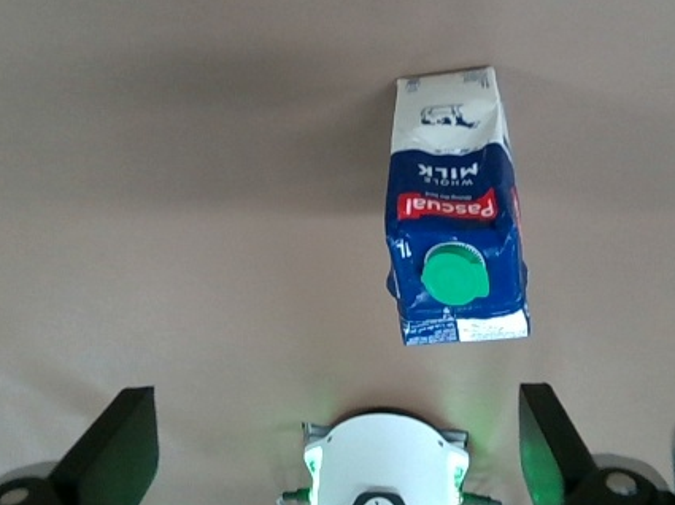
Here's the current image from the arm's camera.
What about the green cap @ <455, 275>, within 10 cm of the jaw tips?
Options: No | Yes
No
